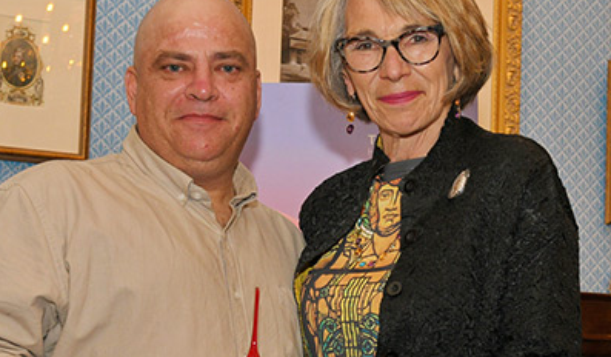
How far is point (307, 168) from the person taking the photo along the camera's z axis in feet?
10.1

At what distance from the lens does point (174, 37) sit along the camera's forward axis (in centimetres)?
232

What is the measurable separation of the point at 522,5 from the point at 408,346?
229 centimetres

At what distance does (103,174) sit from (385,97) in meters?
0.61

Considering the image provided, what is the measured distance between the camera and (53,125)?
3.24 meters

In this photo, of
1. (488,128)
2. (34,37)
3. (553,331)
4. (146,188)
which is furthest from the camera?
(488,128)

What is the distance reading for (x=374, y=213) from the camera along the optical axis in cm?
229

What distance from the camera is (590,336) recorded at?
11.2 feet

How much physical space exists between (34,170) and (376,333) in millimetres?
749

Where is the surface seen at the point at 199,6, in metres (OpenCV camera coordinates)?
(-0.22, -0.36, 2.34)

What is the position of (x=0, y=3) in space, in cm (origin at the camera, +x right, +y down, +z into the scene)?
(-88, -50, 321)

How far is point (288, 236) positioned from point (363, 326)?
0.47 metres

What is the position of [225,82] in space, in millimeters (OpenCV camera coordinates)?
(-169, -203, 2340)

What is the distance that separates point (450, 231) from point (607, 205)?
2161 millimetres

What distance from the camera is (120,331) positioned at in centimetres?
208

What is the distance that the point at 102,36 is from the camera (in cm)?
339

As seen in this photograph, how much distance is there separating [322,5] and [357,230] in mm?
508

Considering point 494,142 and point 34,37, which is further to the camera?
point 34,37

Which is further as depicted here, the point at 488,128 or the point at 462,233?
the point at 488,128

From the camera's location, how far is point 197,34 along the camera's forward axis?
2.32m

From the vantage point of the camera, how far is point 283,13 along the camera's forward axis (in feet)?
11.8

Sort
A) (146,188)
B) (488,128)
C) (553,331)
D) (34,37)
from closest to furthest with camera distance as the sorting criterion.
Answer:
(553,331)
(146,188)
(34,37)
(488,128)

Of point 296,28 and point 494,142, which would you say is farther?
point 296,28
